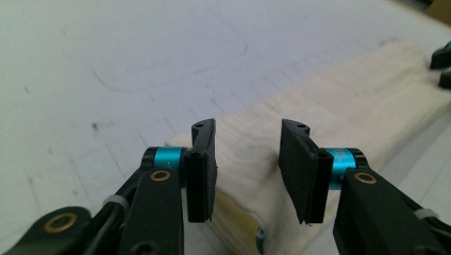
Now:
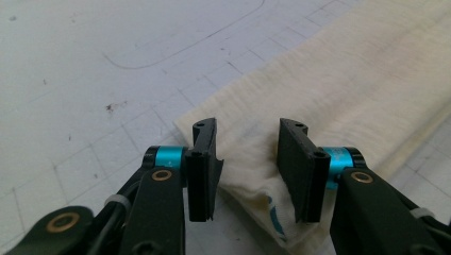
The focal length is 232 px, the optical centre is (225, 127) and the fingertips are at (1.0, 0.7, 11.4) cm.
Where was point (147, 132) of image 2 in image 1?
[131, 154]
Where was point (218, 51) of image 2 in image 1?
[203, 88]
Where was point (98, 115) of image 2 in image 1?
[82, 131]
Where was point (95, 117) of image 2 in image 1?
[79, 133]
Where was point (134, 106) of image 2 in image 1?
[120, 128]
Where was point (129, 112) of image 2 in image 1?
[114, 133]
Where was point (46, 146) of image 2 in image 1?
[22, 156]
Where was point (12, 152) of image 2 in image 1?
out of view
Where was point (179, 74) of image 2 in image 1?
[166, 104]
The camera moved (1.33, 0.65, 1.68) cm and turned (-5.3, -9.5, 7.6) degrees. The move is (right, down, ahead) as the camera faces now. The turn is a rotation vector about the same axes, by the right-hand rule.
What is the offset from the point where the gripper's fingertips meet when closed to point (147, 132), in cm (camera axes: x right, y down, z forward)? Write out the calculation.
Same point in image 1: (131, 154)
Lens distortion: small
Without the rotation = (131, 154) rotated by (5.3, 9.5, -7.6) degrees = (177, 141)
Shift in x = 177 - 147 = 30 px
Pixels from centre = 177 - 225 = -48 px
Depth = (focal length × move right - pixels from centre × move ahead) / shift = (232 × 1.33 - (-48) × 1.68) / 30 = (308.56 - (-80.64)) / 30 = 389.2 / 30 = 13.0 cm
Right of the camera = (x - centre x) × depth / focal length = (147 - 225) × 13.0 / 232 = -4.4 cm
Down from the camera = (y - centre y) × depth / focal length = (132 - 127) × 13.0 / 232 = 0.3 cm
Offset = (right, down, depth) - fingertips = (-4.4, 0.3, 13.0) - (1.0, 0.7, 11.4) = (-5.4, -0.4, 1.6) cm
Would closing now pinch that exact spot? no
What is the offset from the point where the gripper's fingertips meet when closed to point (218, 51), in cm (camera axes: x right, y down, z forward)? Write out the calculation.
Same point in image 1: (203, 88)
Lens distortion: small
Without the rotation = (203, 88) rotated by (5.3, 9.5, -7.6) degrees = (235, 66)
Shift in x = 235 - 218 = 17 px
Pixels from centre = 235 - 225 = 10 px
Depth = (focal length × move right - pixels from centre × move ahead) / shift = (232 × 1.33 - 10 × 1.68) / 17 = (308.56 - 16.8) / 17 = 291.76 / 17 = 17.2 cm
Right of the camera = (x - centre x) × depth / focal length = (218 - 225) × 17.2 / 232 = -0.5 cm
Down from the camera = (y - centre y) × depth / focal length = (51 - 127) × 17.2 / 232 = -5.6 cm
Offset = (right, down, depth) - fingertips = (-0.5, -5.6, 17.2) - (1.0, 0.7, 11.4) = (-1.5, -6.3, 5.8) cm
Would closing now pinch that exact spot? no
